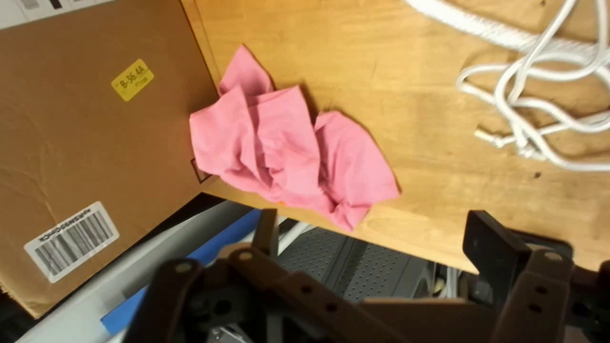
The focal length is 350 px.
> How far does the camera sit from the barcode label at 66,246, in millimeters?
352 millimeters
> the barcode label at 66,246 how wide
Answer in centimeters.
4.8 centimeters
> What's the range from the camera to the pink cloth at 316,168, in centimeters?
40.4 centimeters
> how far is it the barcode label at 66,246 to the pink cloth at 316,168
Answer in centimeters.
27.0 centimeters
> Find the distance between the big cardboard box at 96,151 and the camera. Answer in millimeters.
366 millimeters
